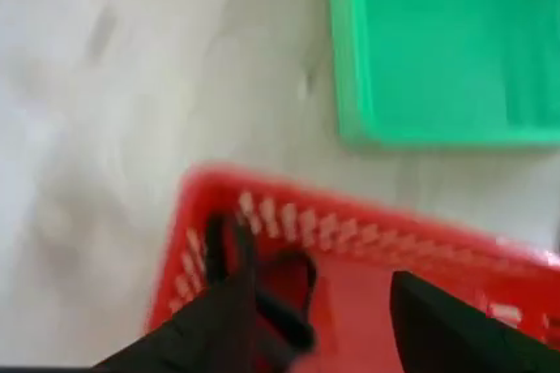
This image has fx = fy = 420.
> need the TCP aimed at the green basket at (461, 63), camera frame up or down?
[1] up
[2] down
1
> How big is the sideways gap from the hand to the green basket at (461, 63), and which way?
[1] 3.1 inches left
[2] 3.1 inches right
2
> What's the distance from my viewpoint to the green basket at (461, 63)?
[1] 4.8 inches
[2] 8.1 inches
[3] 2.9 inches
2
